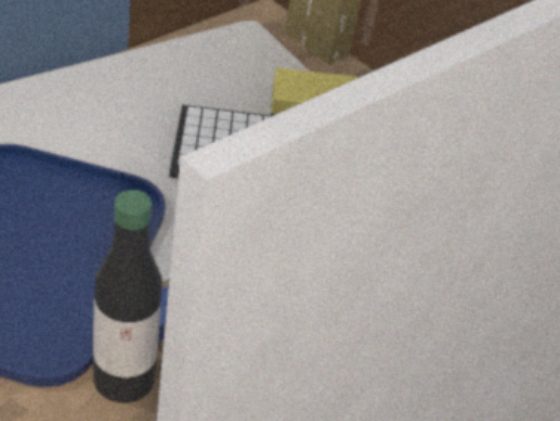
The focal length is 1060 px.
distance from the bottle seen at (127,305) to the tray seen at (8,265)	24.9 centimeters
which nearer the tray seen at (8,265) or the bottle seen at (127,305)	the bottle
the spot at (80,250) z-depth	113.4 centimeters
estimated depth of the spot at (14,270)	110.0 centimeters
Distance (the spot at (73,380), the spot at (464,267))	41.4 centimeters
the spot at (254,368) depth value	65.9 centimeters
measured distance the spot at (66,350) to the spot at (254,368)	42.3 centimeters
the spot at (66,350) range from camera	103.2 centimeters
